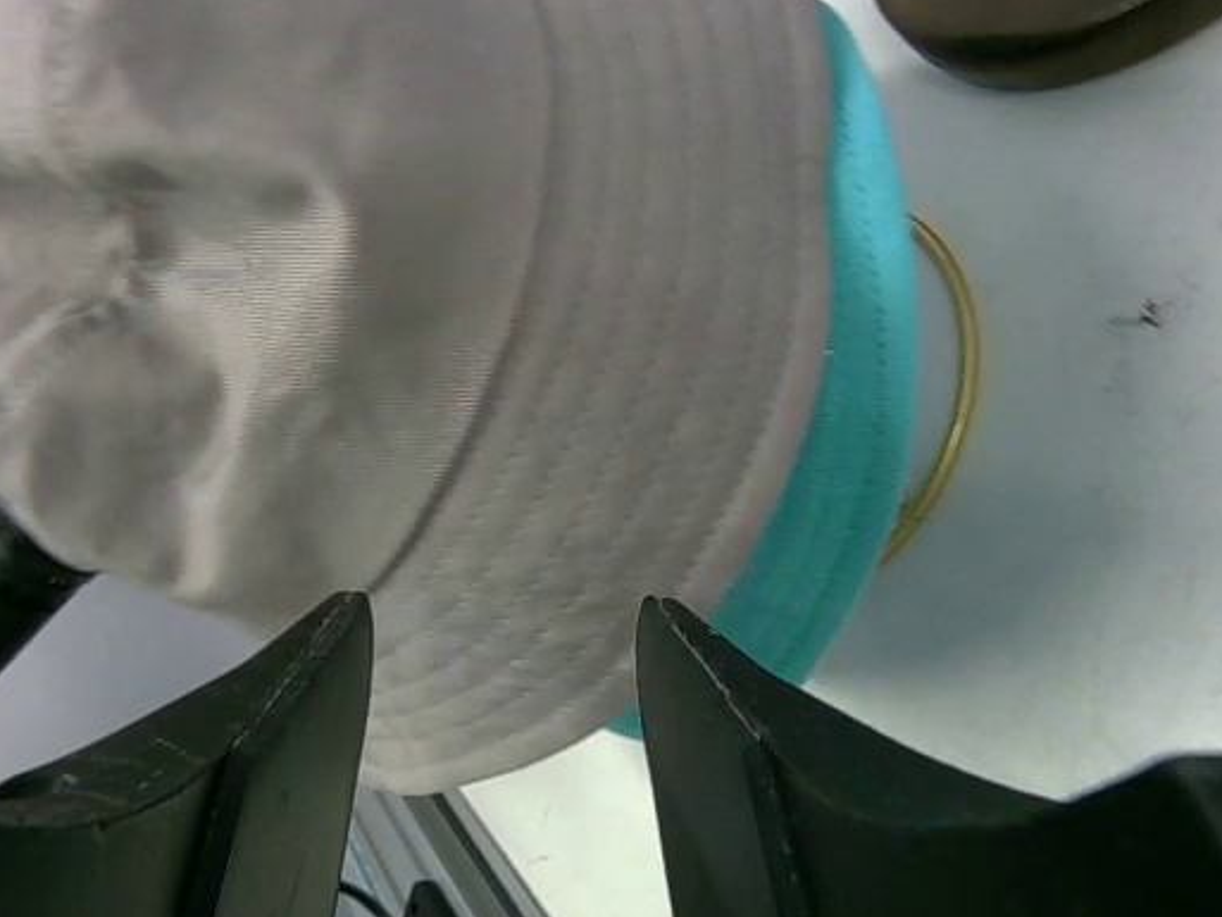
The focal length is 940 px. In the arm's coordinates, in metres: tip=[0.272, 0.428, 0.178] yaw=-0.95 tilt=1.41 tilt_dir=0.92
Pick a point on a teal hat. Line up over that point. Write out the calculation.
Teal hat: at (799, 589)
Going straight down, the gripper lands at: (1110, 686)
Offset right in the picture ≈ -0.007 m
Offset up in the picture ≈ 0.014 m
Picture right, in the arm's axes = (cos(yaw), sin(yaw)) = (cos(-0.95), sin(-0.95)) = (0.582, -0.813)
Picture up, in the arm's axes = (-sin(yaw), cos(yaw)) = (0.813, 0.582)
Move = offset right × picture right + offset up × picture up = -0.007 × (0.582, -0.813) + 0.014 × (0.813, 0.582) = (0.007, 0.014) m
Target = tip + move = (0.272, 0.428) + (0.007, 0.014) = (0.279, 0.442) m
Distance to move = √(0.007² + 0.014²) = 0.016 m
Lined up already (within 0.02 m)? 0.016 < 0.02, so yes
